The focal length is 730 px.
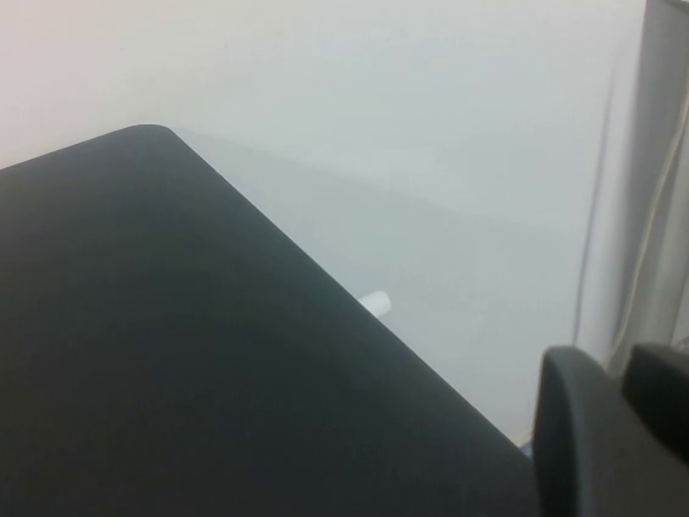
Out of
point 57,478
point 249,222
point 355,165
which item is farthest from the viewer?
point 355,165

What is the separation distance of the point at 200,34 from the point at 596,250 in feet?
1.90

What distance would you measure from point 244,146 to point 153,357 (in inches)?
10.95

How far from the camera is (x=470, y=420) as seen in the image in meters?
0.32

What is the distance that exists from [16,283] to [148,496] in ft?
0.61

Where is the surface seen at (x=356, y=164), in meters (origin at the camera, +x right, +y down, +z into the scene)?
(0.011, -0.086, 0.669)

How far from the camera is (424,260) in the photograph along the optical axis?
30.43 inches

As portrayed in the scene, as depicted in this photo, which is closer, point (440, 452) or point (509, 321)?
point (440, 452)

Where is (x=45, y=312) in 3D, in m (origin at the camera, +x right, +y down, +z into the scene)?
(-0.163, 0.030, 0.397)

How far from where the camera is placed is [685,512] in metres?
0.07

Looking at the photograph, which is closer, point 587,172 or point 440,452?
point 440,452

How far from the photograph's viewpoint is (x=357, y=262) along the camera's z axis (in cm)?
72.7

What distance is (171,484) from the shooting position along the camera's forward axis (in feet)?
0.98

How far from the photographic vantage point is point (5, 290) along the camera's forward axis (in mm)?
415

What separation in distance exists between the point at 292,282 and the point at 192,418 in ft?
0.36

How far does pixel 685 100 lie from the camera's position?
847 millimetres

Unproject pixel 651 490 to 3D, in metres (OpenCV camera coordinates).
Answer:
(0.031, 0.024, 0.077)

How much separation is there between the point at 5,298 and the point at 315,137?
1.000 feet

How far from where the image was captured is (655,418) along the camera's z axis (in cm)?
9.3

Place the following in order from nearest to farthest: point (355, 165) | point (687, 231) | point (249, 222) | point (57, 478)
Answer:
point (57, 478), point (249, 222), point (355, 165), point (687, 231)

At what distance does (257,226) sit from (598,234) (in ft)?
1.85

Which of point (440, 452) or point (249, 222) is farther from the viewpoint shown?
point (249, 222)

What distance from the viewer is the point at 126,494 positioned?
0.29 m
